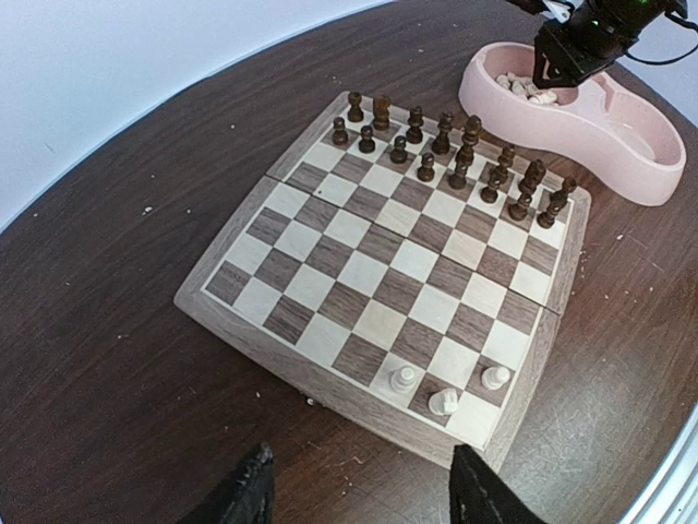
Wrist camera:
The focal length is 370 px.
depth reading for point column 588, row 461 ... 9.3 inches.
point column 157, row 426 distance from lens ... 10.3 inches.
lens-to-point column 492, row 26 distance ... 19.2 inches.
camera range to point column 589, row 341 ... 10.9 inches.
